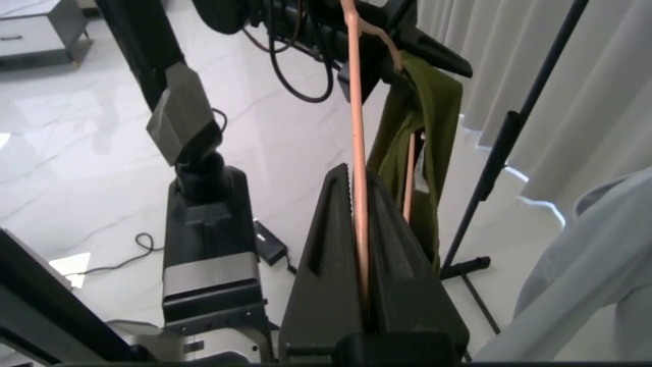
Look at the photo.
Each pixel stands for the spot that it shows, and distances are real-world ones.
How far are the spot at pixel (109, 117) and the spot at pixel (484, 297) from each other? Use a full sentence.
Answer: Measured point to point, the spot at pixel (109, 117) and the spot at pixel (484, 297) are 2.35 meters apart.
Which is farther from the spot the photo was taken from, the spot at pixel (520, 121) or the spot at pixel (58, 95)? Use a full sentence.
Answer: Of the spot at pixel (520, 121) and the spot at pixel (58, 95), the more remote from the camera is the spot at pixel (58, 95).
At what distance from the camera does the spot at pixel (109, 120) appear? Use a full sentence.
Answer: In this image, the depth of the spot at pixel (109, 120) is roughly 2.09 meters.
Which of these two is further from the camera: the spot at pixel (181, 123), the spot at pixel (109, 117)? Use a full sentence.
Answer: Out of the spot at pixel (181, 123) and the spot at pixel (109, 117), the one further from the camera is the spot at pixel (109, 117).
What's nearer the camera in this picture, the spot at pixel (63, 108) or the spot at pixel (484, 297)? Use a full sentence.
Answer: Of the two, the spot at pixel (63, 108) and the spot at pixel (484, 297), the one nearest the camera is the spot at pixel (484, 297).
Now find how far the spot at pixel (58, 95) is from the spot at pixel (520, 121). Use a full sentence.
Answer: The segment joining the spot at pixel (520, 121) and the spot at pixel (58, 95) has a length of 2.84 meters.
